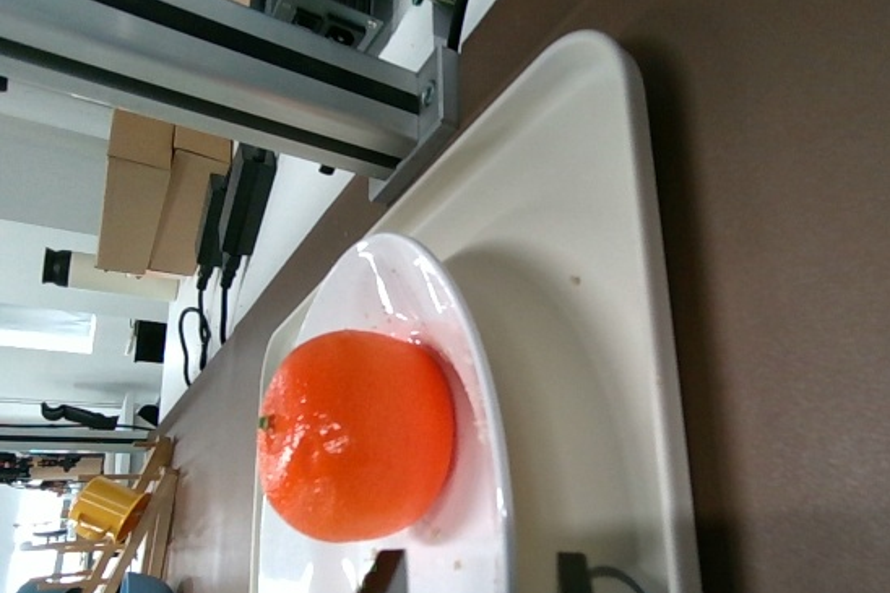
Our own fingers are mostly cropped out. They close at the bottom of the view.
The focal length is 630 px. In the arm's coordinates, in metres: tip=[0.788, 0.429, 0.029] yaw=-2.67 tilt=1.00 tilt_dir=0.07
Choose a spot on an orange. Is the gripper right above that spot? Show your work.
Orange: at (354, 437)
Spot straight below the gripper: (564, 580)
Error right in the image ≈ -0.047 m
Error up in the image ≈ 0.042 m
Image right, in the arm's axes = (cos(yaw), sin(yaw)) = (cos(-2.67), sin(-2.67)) = (-0.891, -0.454)
Image up, in the arm's axes = (-sin(yaw), cos(yaw)) = (0.454, -0.891)
Move = error right × image right + error up × image up = -0.047 × (-0.891, -0.454) + 0.042 × (0.454, -0.891) = (0.061, -0.016) m
Goal = tip + move = (0.788, 0.429) + (0.061, -0.016) = (0.849, 0.413) m
Distance to move = √(0.061² + (-0.016)²) = 0.063 m
Lined up (within 0.02 m)? 0.063 ≥ 0.02, so no
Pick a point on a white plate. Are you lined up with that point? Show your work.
White plate: at (387, 288)
Spot straight below the gripper: (564, 580)
Error right in the image ≈ -0.073 m
Error up in the image ≈ 0.103 m
Image right, in the arm's axes = (cos(yaw), sin(yaw)) = (cos(-2.67), sin(-2.67)) = (-0.891, -0.454)
Image up, in the arm's axes = (-sin(yaw), cos(yaw)) = (0.454, -0.891)
Move = error right × image right + error up × image up = -0.073 × (-0.891, -0.454) + 0.103 × (0.454, -0.891) = (0.112, -0.059) m
Goal = tip + move = (0.788, 0.429) + (0.112, -0.059) = (0.900, 0.370) m
Distance to move = √(0.112² + (-0.059)²) = 0.127 m
Lined up (within 0.02 m)? 0.127 ≥ 0.02, so no
